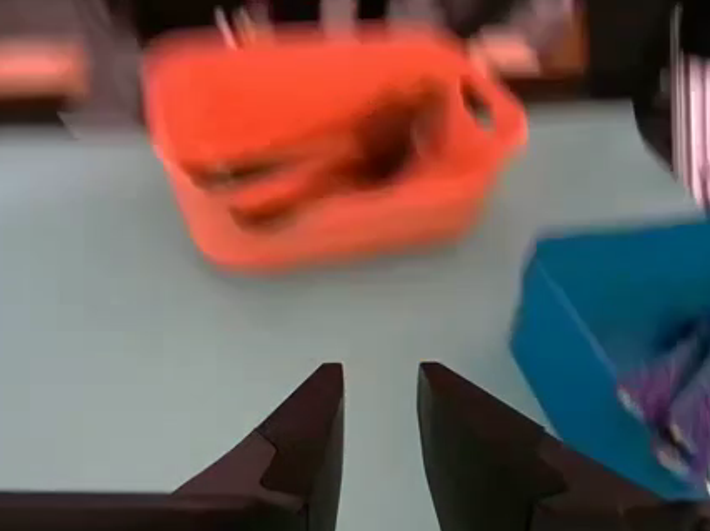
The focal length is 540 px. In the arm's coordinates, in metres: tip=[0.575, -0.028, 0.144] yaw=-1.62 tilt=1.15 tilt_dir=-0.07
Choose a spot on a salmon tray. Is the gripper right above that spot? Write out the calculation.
Salmon tray: pixel (207, 202)
Spot straight below the gripper: below the picture
Offset right in the picture ≈ -0.068 m
Offset up in the picture ≈ 0.157 m
Picture right, in the arm's axes = (cos(yaw), sin(yaw)) = (cos(-1.62), sin(-1.62)) = (-0.049, -0.999)
Picture up, in the arm's axes = (-sin(yaw), cos(yaw)) = (0.999, -0.049)
Move = offset right · picture right + offset up · picture up = -0.068 · (-0.049, -0.999) + 0.157 · (0.999, -0.049) = (0.160, 0.060) m
Target = tip + move = (0.575, -0.028) + (0.160, 0.060) = (0.735, 0.032) m
Length of the move = √(0.160² + 0.060²) = 0.171 m
Lined up (within 0.02 m)? 0.171 ≥ 0.02, so no
